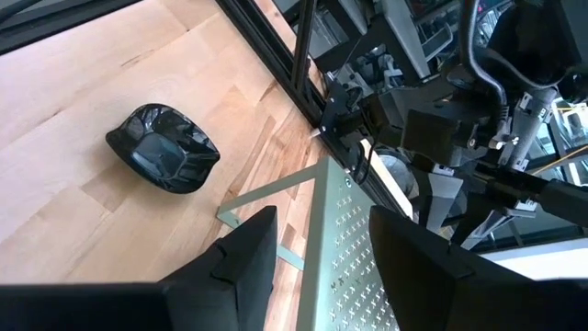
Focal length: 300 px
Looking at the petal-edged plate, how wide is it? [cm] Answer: 8.8
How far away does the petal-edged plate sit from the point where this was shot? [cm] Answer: 27.0
